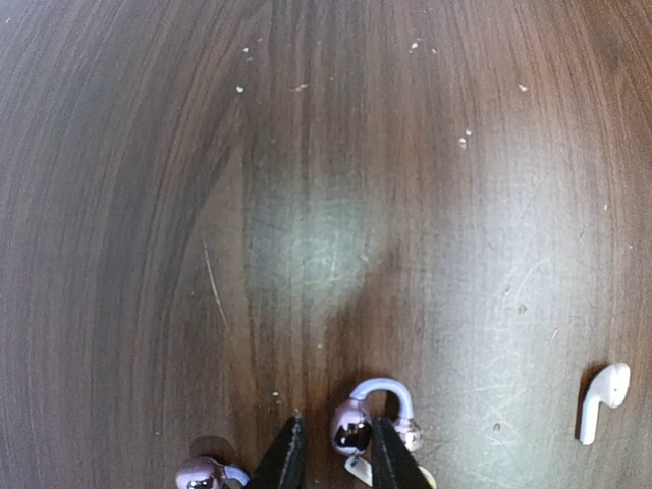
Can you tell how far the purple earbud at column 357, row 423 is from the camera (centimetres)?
9.8
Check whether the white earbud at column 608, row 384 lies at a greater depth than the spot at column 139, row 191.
no
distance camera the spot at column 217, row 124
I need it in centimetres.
12.4
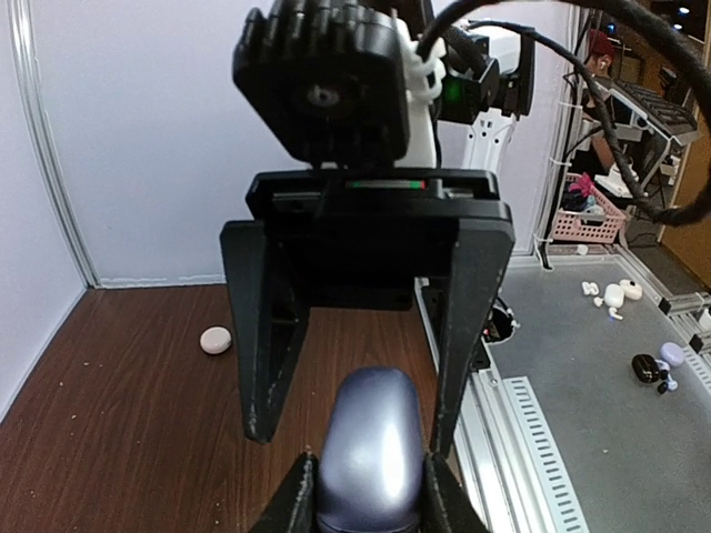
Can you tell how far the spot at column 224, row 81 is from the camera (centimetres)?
53.4
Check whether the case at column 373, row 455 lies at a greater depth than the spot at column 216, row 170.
no
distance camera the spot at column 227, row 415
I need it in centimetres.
44.7
